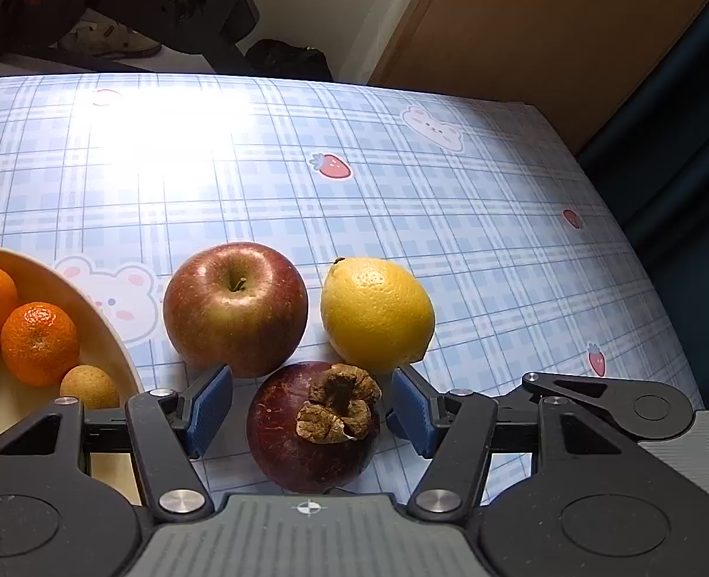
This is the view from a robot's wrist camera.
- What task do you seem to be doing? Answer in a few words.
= Picking up or placing fruit
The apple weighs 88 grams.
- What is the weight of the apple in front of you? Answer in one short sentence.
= The apple weighs 88 grams.
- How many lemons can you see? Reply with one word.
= One
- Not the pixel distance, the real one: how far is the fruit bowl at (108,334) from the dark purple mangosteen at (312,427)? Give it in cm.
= 9.3
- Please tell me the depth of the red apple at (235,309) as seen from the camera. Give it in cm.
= 16.3
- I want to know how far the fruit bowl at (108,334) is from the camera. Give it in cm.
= 16.2
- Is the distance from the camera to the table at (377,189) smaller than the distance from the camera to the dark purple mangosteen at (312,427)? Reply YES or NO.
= NO.
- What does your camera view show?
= A gripper is positioned around a dark purple mangosteen on a blue checked tablecloth, next to an apple and a lemon, with a container of small orange and brown fruits on the left.
